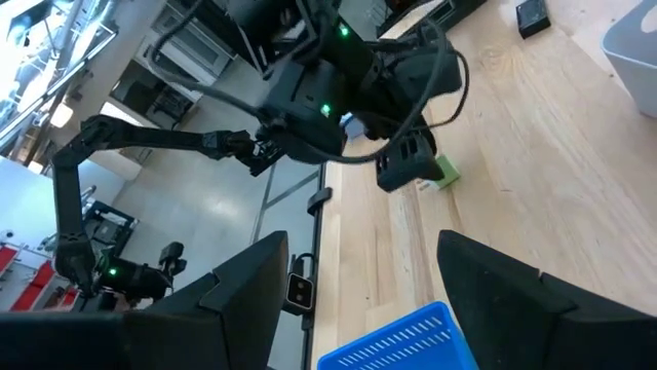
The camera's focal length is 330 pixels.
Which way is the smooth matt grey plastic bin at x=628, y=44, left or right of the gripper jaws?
right

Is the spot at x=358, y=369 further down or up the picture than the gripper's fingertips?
down

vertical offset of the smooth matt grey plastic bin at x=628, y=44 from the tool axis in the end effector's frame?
7.1 centimetres up

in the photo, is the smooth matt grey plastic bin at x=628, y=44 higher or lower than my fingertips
higher

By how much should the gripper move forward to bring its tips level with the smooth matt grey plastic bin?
20.6 centimetres

